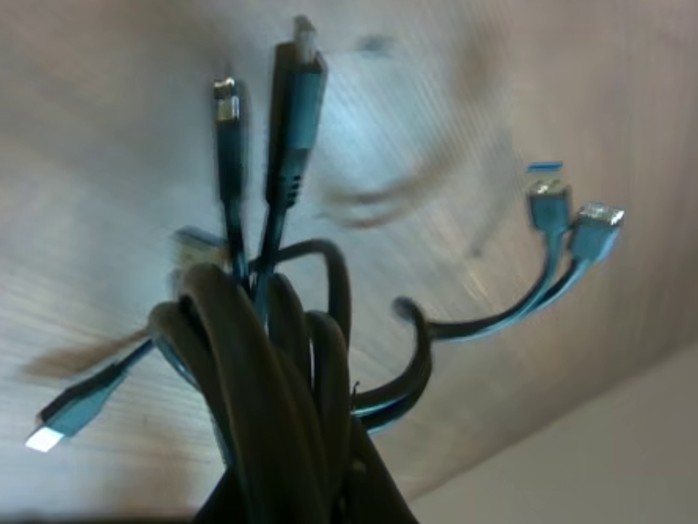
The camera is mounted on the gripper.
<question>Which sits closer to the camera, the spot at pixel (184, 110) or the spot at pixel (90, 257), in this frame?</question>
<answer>The spot at pixel (184, 110) is nearer.</answer>
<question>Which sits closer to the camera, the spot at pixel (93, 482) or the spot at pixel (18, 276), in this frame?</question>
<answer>The spot at pixel (18, 276) is nearer.</answer>
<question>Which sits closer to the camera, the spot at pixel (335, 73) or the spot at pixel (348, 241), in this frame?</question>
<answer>The spot at pixel (335, 73) is nearer.</answer>
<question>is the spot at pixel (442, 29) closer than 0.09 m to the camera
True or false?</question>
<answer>false</answer>
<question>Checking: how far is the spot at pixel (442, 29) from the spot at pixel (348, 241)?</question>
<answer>Estimated: 0.105 m.</answer>
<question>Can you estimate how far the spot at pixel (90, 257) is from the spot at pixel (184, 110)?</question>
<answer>Approximately 0.073 m.</answer>
